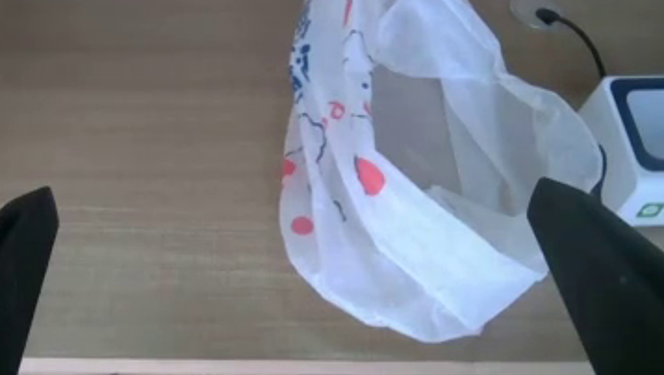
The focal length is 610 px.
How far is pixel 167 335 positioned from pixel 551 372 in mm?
270

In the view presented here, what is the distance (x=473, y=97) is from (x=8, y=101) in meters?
0.412

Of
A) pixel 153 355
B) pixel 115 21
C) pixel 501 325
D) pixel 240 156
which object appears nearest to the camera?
pixel 153 355

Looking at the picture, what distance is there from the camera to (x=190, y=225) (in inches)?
18.73

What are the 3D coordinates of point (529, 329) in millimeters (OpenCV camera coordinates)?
(137, 102, 465)

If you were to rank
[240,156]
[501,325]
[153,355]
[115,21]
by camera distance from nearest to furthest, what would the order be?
[153,355], [501,325], [240,156], [115,21]

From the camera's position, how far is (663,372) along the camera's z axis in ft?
0.307

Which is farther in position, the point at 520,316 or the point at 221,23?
the point at 221,23

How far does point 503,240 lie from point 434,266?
82mm

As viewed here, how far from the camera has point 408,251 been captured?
16.23 inches

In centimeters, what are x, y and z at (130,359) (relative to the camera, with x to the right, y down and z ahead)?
(-13.7, 11.7, 40.3)

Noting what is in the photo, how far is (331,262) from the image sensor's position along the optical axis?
1.384 feet

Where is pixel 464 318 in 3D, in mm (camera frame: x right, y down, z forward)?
(83, 86, 419)

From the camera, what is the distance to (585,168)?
483mm

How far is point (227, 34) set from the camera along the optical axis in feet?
2.033

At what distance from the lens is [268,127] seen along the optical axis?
0.551 meters

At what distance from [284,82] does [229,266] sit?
205 mm

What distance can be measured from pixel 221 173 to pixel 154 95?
0.359 ft

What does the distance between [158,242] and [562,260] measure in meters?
0.383

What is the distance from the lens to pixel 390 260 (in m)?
0.426

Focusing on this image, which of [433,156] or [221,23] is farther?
[221,23]

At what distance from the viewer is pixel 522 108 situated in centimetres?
55.0

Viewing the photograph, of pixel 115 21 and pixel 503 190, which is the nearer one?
pixel 503 190
